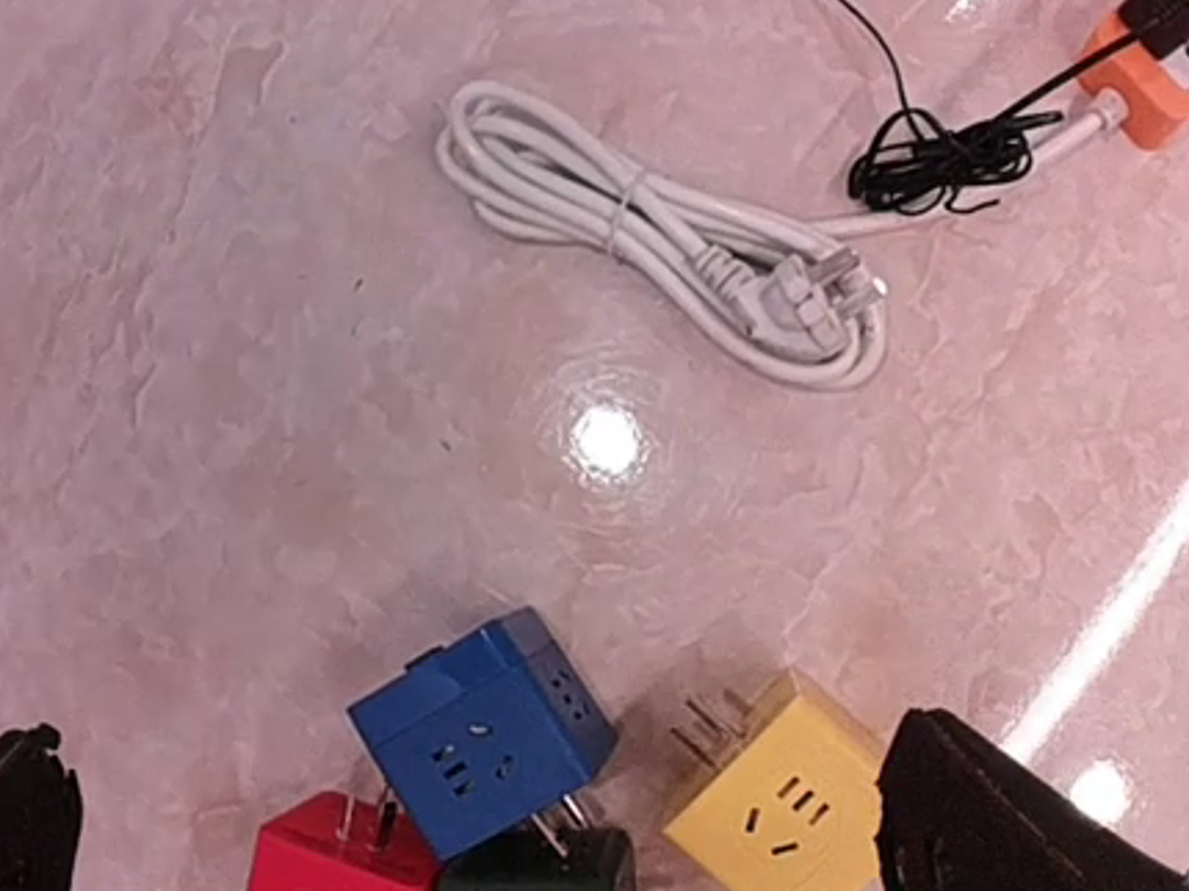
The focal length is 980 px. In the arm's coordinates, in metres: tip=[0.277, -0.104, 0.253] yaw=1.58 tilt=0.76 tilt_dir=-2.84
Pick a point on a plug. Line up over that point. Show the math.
Plug: at (344, 875)
Where the gripper would land: (662, 624)
Gap right in the image ≈ -0.098 m
Gap up in the image ≈ -0.079 m
Image right, in the arm's axes = (cos(yaw), sin(yaw)) = (cos(1.58), sin(1.58)) = (-0.009, 1.000)
Image up, in the arm's axes = (-sin(yaw), cos(yaw)) = (-1.000, -0.009)
Move = gap right × image right + gap up × image up = -0.098 × (-0.009, 1.000) + (-0.079) × (-1.000, -0.009) = (0.080, -0.097) m
Target = tip + move = (0.277, -0.104) + (0.080, -0.097) = (0.357, -0.201) m
Length of the move = √(0.080² + (-0.097)²) = 0.126 m
Already lined up (within 0.02 m)? 0.126 ≥ 0.02, so no
